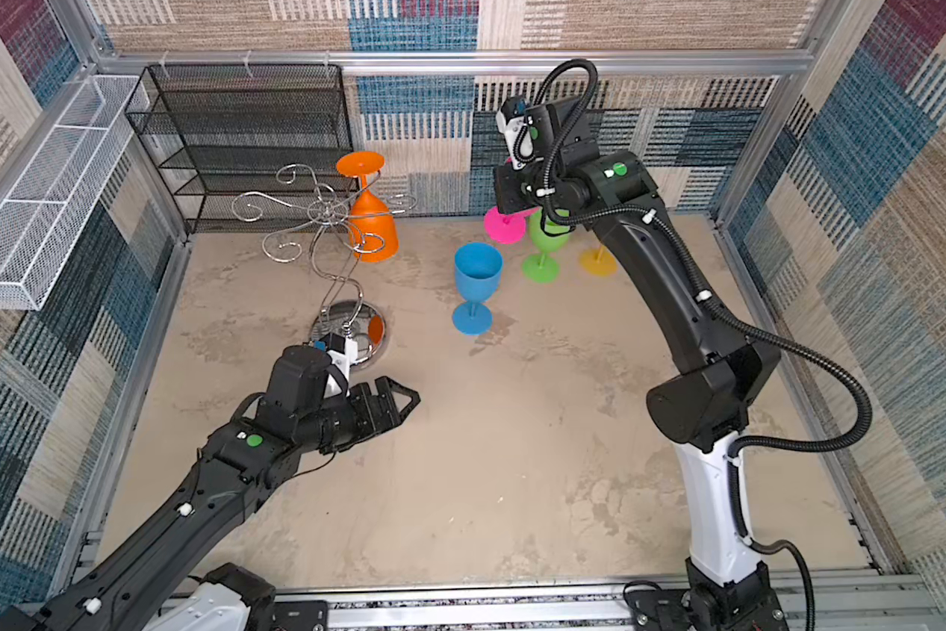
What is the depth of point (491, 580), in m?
0.797
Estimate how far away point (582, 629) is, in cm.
76.0
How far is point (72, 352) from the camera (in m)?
0.891
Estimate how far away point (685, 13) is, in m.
0.943
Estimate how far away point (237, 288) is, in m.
1.134
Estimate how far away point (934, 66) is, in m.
0.748
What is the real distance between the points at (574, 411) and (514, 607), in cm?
31.4
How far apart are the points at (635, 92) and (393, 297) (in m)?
0.602
